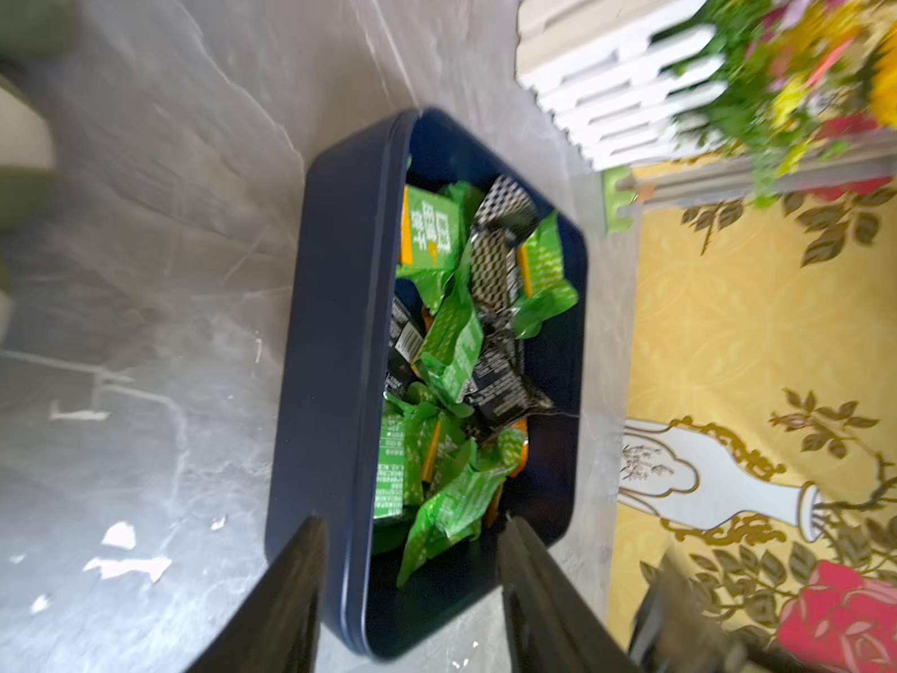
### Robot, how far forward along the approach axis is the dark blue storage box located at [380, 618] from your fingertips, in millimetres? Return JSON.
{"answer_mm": 19}

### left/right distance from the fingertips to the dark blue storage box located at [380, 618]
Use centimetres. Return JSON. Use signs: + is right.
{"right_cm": -1.0}

